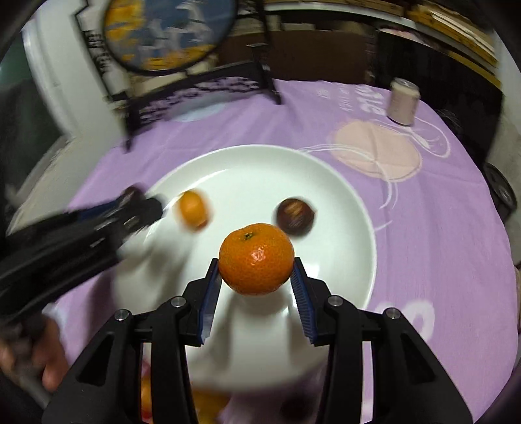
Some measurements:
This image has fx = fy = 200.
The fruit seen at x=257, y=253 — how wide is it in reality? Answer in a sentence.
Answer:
The real-world width of the fruit seen at x=257, y=253 is close to 4.1 centimeters.
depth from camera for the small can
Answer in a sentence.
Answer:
Relative to the camera, the small can sits at a depth of 27.1 centimeters.
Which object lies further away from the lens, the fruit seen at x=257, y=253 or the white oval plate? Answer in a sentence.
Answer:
Between the fruit seen at x=257, y=253 and the white oval plate, the greater distance from the camera belongs to the white oval plate.
